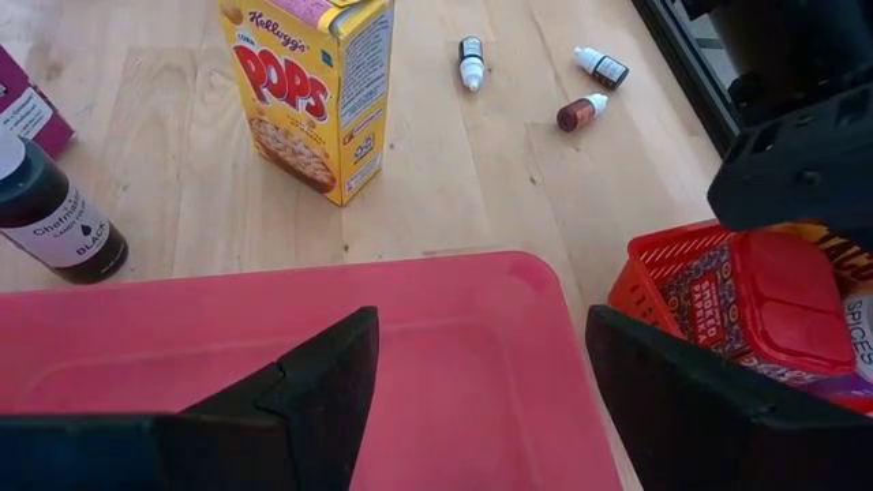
[request] How much higher or lower than the tool line is the pink tray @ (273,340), as seen by the wrist camera? No need to be exact. Answer in a sentence.
[reply] Seen from the wrist camera, the pink tray sits off the gripper axis vertically, at 7 cm down.
[request] The dark bottle: lateral and vertical shift needed to align the TCP? No need to be exact. Answer in a sentence.
[reply] In the wrist camera view, aligning the jaws with the dark bottle takes a move of 17 cm to the left and 1 cm up.
[request] Do I correct left or right to get aligned with the pink tray? Answer in a sentence.
[reply] With the gripper as reference, the pink tray sits to the left.
[request] Should you shift left or right to be lined up with the red bin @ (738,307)? Answer in a sentence.
[reply] To bring the tool in line with the red bin, nudge it right.
[request] find the forward offset of the dark bottle from the fingertips along the gripper's axis
No need to be exact. Answer in a sentence.
[reply] The approach-axis offset between the TCP and the dark bottle is 8 cm.
[request] How far past the fingertips, in the pointing direction, is the pink tray? No need to be exact. Answer in a sentence.
[reply] The approach-axis offset between the TCP and the pink tray is 10 cm.
